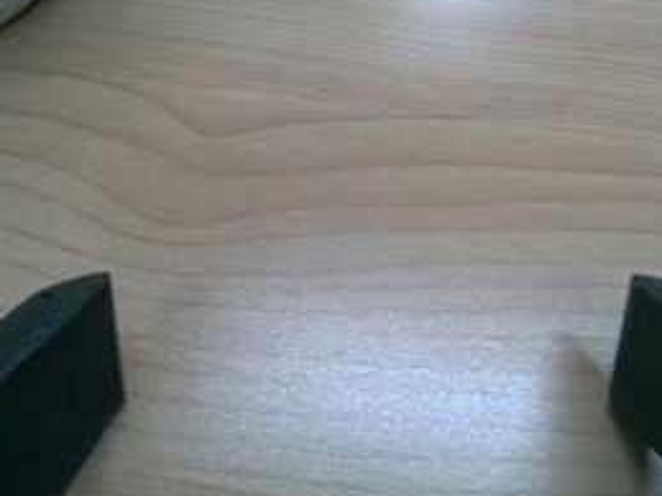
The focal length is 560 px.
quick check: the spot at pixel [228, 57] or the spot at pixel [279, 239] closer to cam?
spot at pixel [279, 239]
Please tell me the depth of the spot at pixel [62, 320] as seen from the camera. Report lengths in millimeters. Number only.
71
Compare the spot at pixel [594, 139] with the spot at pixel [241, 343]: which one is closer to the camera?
spot at pixel [241, 343]
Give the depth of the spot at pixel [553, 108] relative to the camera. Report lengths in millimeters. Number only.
133
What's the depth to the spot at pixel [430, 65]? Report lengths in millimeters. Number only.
139
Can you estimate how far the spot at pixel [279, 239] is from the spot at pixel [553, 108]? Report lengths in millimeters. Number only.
72
